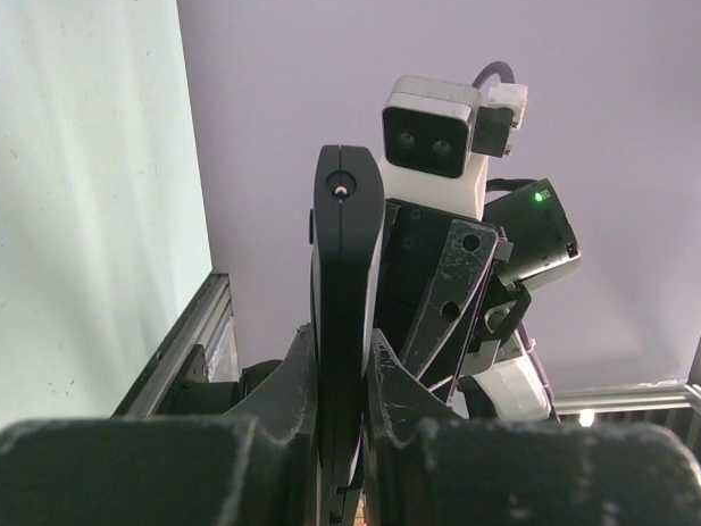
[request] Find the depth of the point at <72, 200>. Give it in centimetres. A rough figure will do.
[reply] 32 centimetres
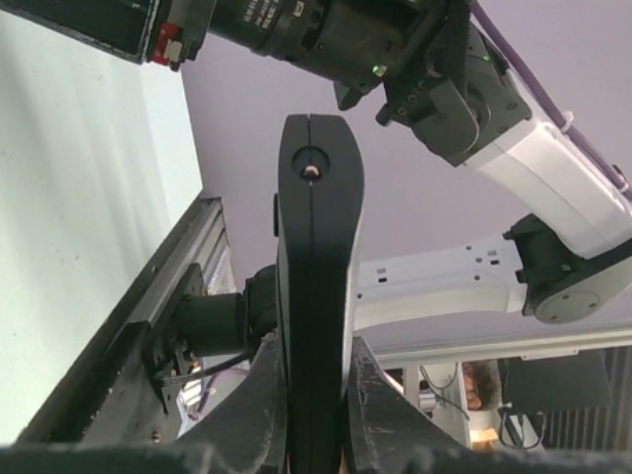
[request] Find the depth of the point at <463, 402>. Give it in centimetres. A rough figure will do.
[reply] 108 centimetres
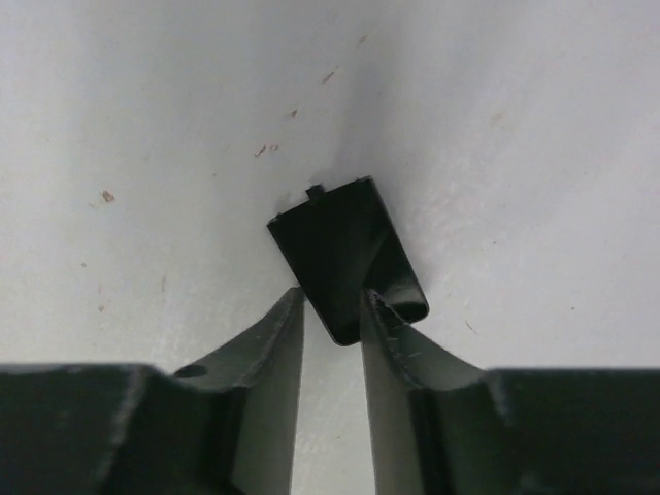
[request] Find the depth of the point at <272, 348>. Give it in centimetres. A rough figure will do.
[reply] 9 centimetres
